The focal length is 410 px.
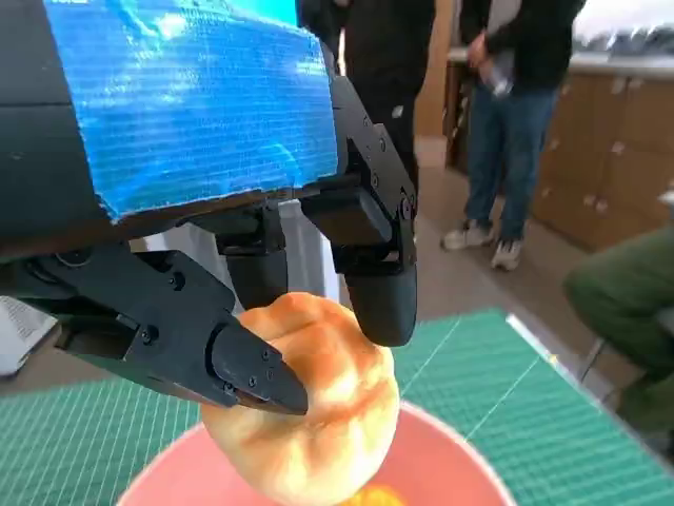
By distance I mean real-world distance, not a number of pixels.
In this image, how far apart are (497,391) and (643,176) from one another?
1.790 meters

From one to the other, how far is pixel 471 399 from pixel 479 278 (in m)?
1.619

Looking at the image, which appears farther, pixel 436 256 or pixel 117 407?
pixel 436 256

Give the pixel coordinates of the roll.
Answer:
[316, 401]

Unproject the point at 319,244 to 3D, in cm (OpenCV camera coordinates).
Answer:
(-6.0, -4.3, 153.6)

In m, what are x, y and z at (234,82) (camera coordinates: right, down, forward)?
(-0.018, -0.031, 0.073)

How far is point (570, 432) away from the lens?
33.4cm

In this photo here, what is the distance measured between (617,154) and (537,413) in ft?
6.179

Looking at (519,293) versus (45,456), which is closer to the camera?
(45,456)

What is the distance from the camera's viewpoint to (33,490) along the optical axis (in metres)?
0.310

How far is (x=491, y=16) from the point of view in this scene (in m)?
1.560

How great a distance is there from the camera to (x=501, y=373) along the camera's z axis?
0.397m

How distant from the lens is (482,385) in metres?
0.385

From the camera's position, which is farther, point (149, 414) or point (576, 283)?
point (576, 283)

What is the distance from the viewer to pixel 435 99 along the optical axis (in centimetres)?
362.7

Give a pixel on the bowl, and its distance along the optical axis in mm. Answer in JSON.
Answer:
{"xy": [452, 464], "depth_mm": 223}

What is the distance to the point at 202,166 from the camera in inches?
2.82

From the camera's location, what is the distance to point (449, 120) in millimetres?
3431

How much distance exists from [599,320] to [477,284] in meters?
0.901
